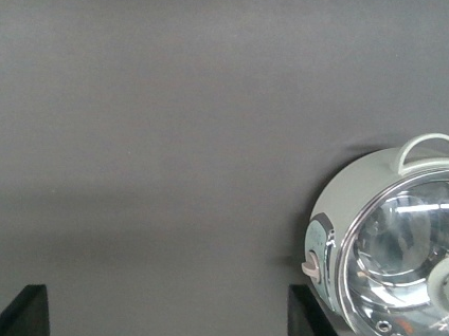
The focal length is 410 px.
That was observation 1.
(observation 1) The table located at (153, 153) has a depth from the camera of 563 millimetres.
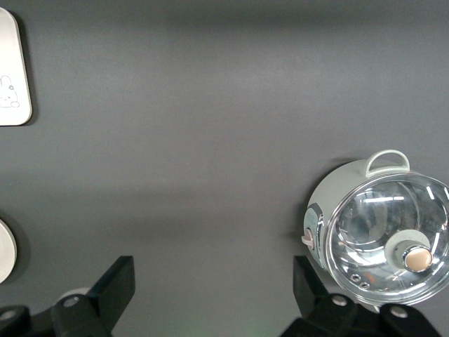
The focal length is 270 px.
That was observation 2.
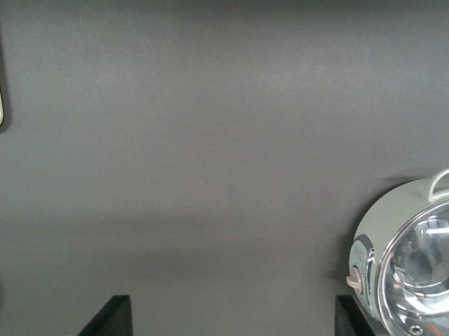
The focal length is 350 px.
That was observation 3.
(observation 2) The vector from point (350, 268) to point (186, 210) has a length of 338 millimetres.
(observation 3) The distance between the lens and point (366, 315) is 577 millimetres.
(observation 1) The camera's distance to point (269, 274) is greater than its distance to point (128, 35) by 87 millimetres.
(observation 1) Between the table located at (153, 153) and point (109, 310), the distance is 250 millimetres.
